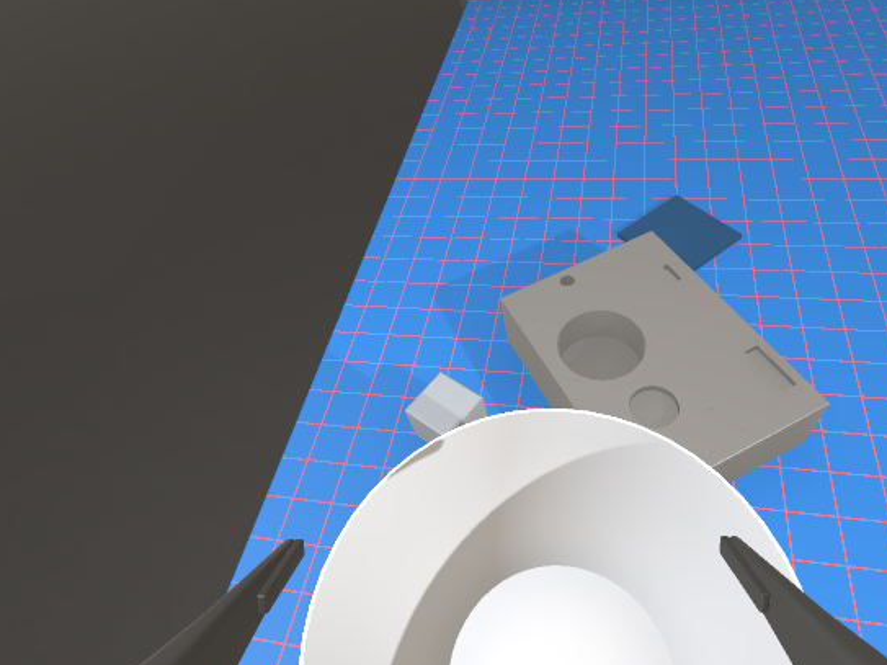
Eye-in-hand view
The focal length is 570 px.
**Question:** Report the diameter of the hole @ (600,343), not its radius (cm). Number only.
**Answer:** 5

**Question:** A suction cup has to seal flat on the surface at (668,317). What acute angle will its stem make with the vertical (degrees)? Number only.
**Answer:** 0

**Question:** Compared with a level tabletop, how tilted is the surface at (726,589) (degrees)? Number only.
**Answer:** 83

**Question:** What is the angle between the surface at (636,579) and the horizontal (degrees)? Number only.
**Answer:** 72

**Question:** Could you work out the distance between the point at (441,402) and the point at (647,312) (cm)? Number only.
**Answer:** 14

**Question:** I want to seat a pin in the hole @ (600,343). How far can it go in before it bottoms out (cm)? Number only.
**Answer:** 3

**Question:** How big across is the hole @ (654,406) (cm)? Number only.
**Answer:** 3

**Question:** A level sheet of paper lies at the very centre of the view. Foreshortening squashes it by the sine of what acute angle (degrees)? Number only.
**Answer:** 50

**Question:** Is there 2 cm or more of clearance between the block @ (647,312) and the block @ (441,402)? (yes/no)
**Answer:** yes

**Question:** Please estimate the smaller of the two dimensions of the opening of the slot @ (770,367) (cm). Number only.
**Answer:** 1

